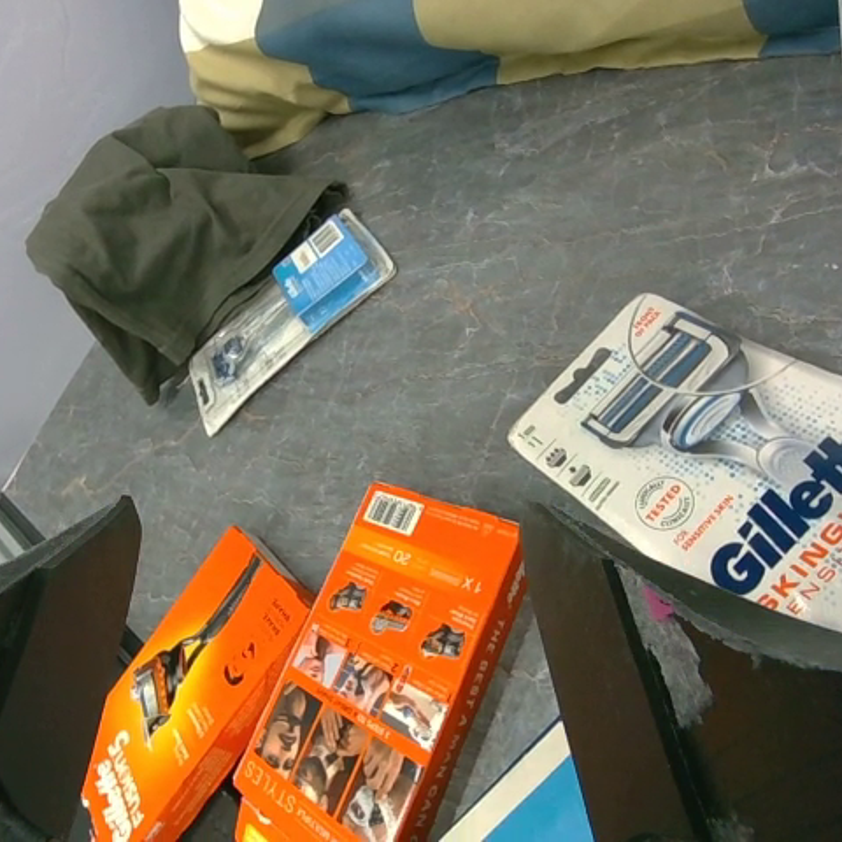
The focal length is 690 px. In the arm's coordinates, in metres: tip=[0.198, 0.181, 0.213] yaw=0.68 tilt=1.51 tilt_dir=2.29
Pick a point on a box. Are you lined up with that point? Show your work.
Box: at (358, 741)
Spot straight below the gripper: (623, 704)
Error right in the picture ≈ -0.116 m
Error up in the picture ≈ -0.003 m
Picture right, in the arm's axes = (cos(yaw), sin(yaw)) = (cos(0.68), sin(0.68)) = (0.778, 0.629)
Picture up, in the arm's axes = (-sin(yaw), cos(yaw)) = (-0.629, 0.778)
Move = error right · picture right + error up · picture up = -0.116 · (0.778, 0.629) + (-0.003) · (-0.629, 0.778) = (-0.088, -0.075) m
New position = tip + move = (0.198, 0.181) + (-0.088, -0.075) = (0.110, 0.106) m
Distance to move = √((-0.088)² + (-0.075)²) = 0.116 m
Lined up (within 0.02 m)? 0.116 ≥ 0.02, so no
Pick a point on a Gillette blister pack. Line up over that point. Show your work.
Gillette blister pack: at (744, 463)
Spot straight below the gripper: (623, 704)
Error right in the picture ≈ 0.075 m
Error up in the picture ≈ 0.076 m
Picture right, in the arm's axes = (cos(yaw), sin(yaw)) = (cos(0.68), sin(0.68)) = (0.778, 0.629)
Picture up, in the arm's axes = (-sin(yaw), cos(yaw)) = (-0.629, 0.778)
Move = error right · picture right + error up · picture up = 0.075 · (0.778, 0.629) + 0.076 · (-0.629, 0.778) = (0.011, 0.106) m
New position = tip + move = (0.198, 0.181) + (0.011, 0.106) = (0.209, 0.287) m
Distance to move = √(0.011² + 0.106²) = 0.107 m
Lined up already (within 0.02 m)? 0.107 ≥ 0.02, so no
